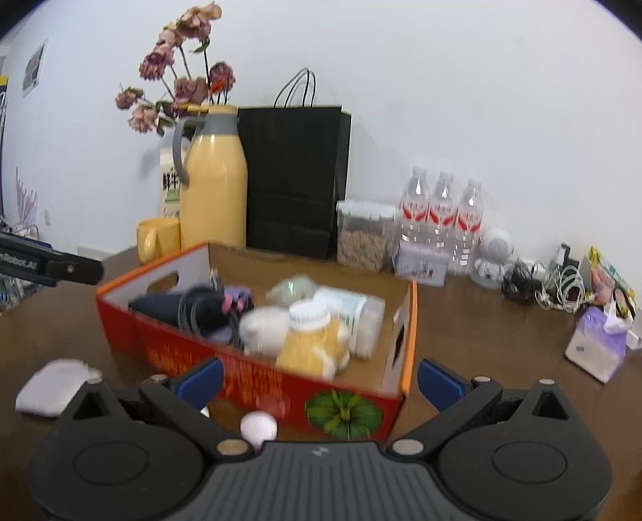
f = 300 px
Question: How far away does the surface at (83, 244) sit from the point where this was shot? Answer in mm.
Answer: Approx. 1035 millimeters

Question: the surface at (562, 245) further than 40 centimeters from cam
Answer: Yep

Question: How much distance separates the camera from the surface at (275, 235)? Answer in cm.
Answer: Approx. 64.2 centimeters

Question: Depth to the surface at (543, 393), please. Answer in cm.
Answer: Approx. 7.0 centimeters

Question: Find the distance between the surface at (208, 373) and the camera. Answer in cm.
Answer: Approx. 10.9 centimeters

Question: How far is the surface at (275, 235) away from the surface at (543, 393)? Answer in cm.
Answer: Approx. 61.6 centimeters

